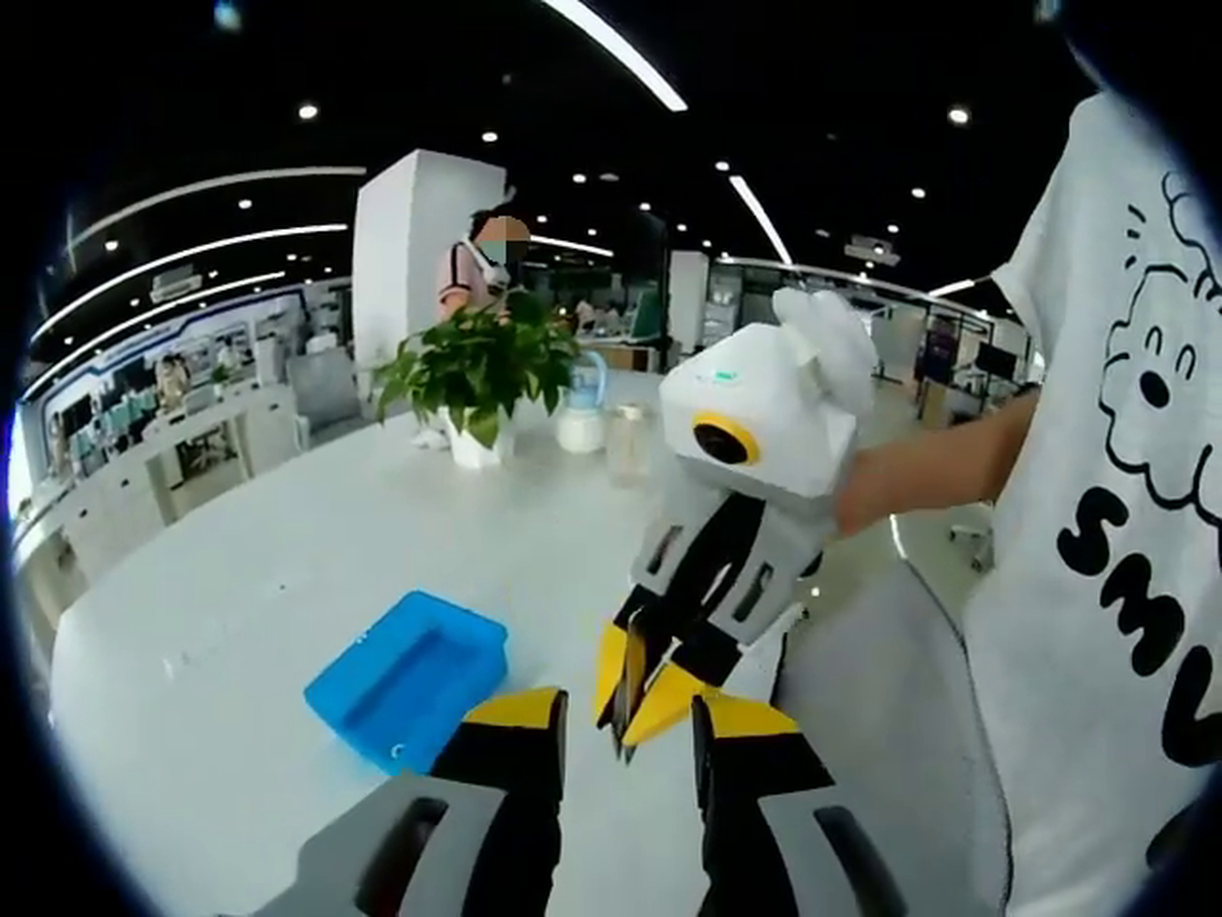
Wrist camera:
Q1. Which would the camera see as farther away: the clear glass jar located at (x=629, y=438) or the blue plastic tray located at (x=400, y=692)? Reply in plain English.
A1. My answer is the clear glass jar.

